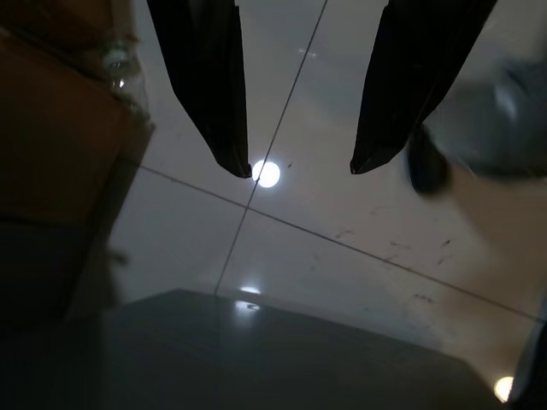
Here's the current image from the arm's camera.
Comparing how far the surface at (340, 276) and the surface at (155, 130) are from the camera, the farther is the surface at (155, 130).
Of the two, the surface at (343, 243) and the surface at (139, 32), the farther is the surface at (139, 32).
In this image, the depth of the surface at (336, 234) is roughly 64.6 cm.
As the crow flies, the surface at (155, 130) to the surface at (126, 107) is 9.7 cm.
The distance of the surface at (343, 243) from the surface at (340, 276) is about 6.1 cm.
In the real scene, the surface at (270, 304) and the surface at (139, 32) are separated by 65.0 cm, point to point.
